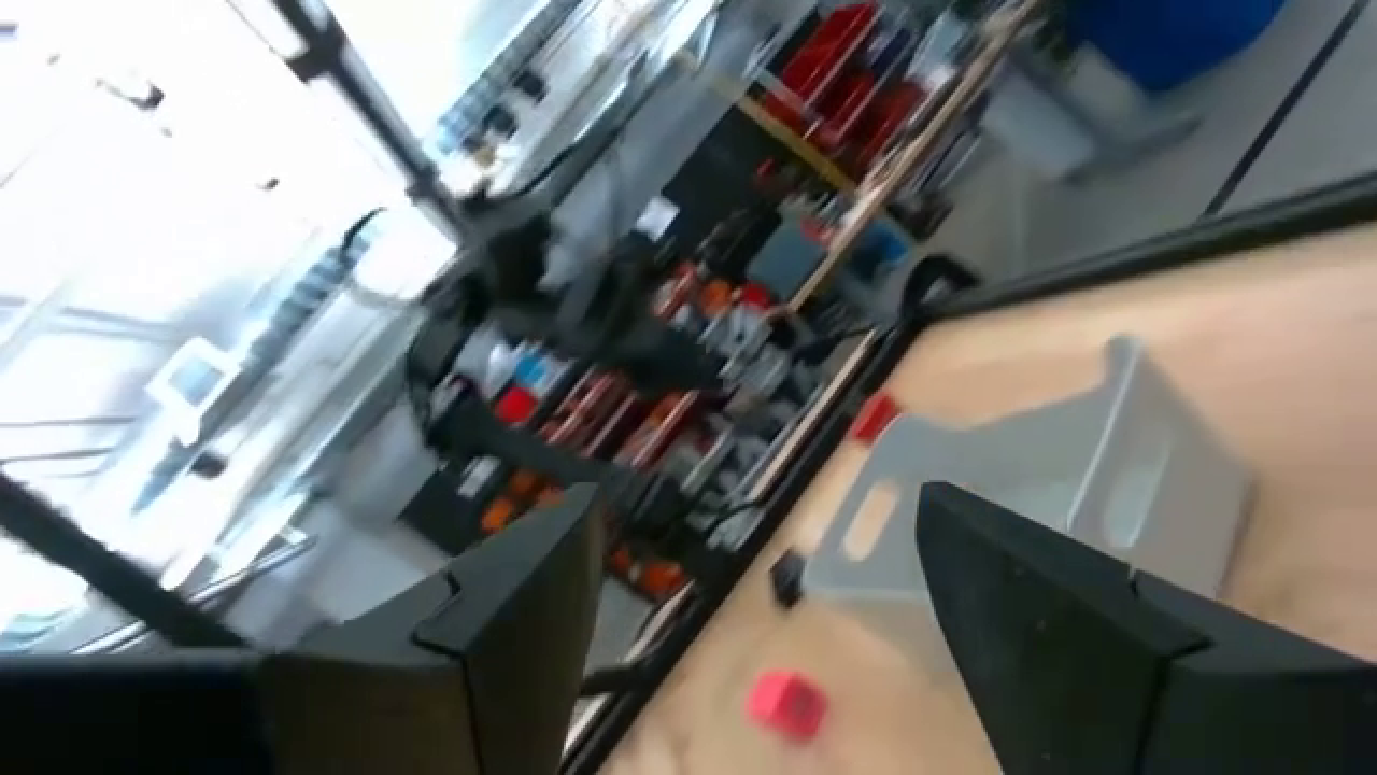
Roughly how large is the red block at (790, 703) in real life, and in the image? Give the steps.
Actual size ≈ 4.7 cm
Endpoints: (754, 687), (820, 717)
Size in the image = √((820 - 754)² + (717 - 687)²) = 72 px
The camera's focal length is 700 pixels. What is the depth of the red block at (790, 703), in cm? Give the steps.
Distance = focal length · actual size / size in the image = 700 · 4.7 / 72 = 45.7 cm
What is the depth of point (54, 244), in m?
2.745
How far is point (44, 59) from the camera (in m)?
2.299
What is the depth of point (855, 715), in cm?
42.7
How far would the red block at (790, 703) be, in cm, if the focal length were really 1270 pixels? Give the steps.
Distance = focal length · actual size / size in the image = 1270 · 4.7 / 72 = 82.9 cm
